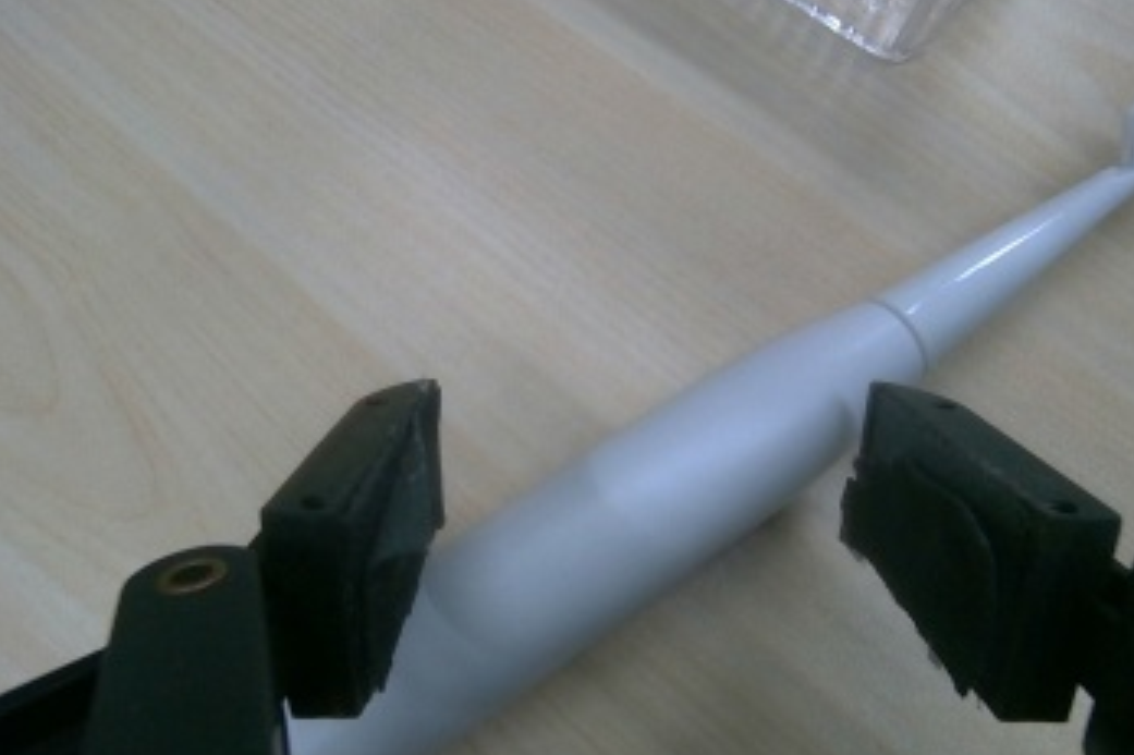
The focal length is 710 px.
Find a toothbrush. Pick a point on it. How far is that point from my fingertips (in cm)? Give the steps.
Where the fingertips would meet: pixel (639, 420), depth ≈ 11.2 cm
Toothbrush: pixel (531, 586), depth ≈ 10.8 cm
Forward = object depth - fingertip depth = 10.8 - 11.2 = -0.4 cm
Right of the fingertips ≈ -1.7 cm
Down from the fingertips ≈ 2.5 cm
Straight-line distance = √(forward² + right² + down²) = √((-0.4)² + (-1.7)² + 2.5²) = 3.0 cm
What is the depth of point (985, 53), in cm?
15.2
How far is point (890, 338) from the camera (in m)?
0.121
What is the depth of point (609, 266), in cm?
14.0
